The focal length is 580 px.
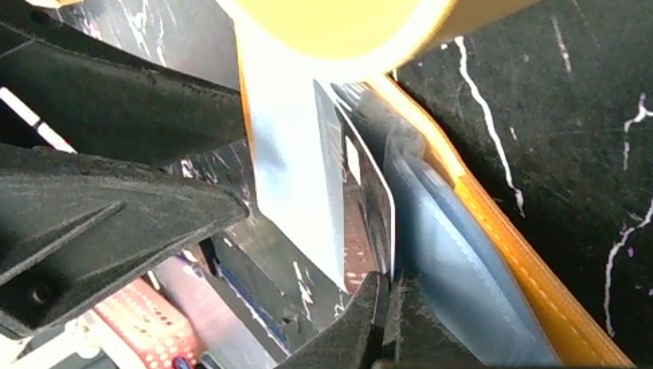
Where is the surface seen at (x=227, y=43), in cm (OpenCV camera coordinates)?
(-3.5, -5.2, 22.7)

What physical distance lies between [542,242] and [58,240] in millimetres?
141

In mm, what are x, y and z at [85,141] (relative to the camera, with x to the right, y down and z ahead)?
(-88, -16, 234)

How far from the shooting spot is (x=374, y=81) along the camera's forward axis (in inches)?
5.58

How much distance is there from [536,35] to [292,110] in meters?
0.091

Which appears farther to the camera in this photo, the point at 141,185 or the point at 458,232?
the point at 141,185

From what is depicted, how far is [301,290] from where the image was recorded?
0.297 meters

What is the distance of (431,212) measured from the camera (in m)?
0.126

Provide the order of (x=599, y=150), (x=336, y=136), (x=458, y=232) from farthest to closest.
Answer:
(x=336, y=136)
(x=458, y=232)
(x=599, y=150)

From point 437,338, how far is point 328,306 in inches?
7.21

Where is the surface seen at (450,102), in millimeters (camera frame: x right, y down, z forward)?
(28, -18, 128)

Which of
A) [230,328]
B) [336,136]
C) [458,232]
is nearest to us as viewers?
[458,232]

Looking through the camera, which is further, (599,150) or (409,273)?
(409,273)

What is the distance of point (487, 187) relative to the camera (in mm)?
130

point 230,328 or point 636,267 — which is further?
point 230,328

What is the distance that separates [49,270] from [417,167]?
135mm

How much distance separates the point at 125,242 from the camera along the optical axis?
19.6 cm

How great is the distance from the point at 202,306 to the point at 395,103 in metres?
0.555

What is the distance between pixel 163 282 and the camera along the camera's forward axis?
0.894 metres

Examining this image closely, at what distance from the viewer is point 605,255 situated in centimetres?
10.7

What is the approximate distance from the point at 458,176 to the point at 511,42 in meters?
0.032

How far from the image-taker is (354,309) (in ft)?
0.366

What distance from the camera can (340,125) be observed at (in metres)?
0.156
